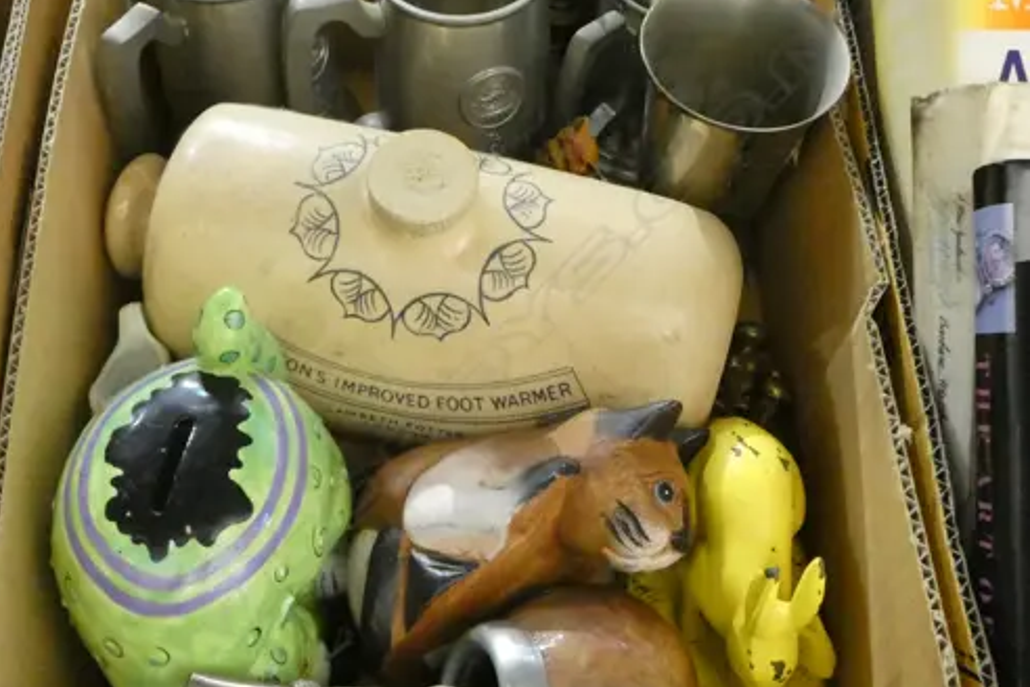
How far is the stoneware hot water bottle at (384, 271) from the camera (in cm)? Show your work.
Edges: (107, 202), (728, 359)
Actual size ≈ 28.6 cm
Size in pixels = √((728 − 107)² + (359 − 202)²) = 641 px
Focal length ≈ 1240 px
Depth = focal length × actual size / size in pixels = 1240 × 28.6 / 641 = 55.3 cm
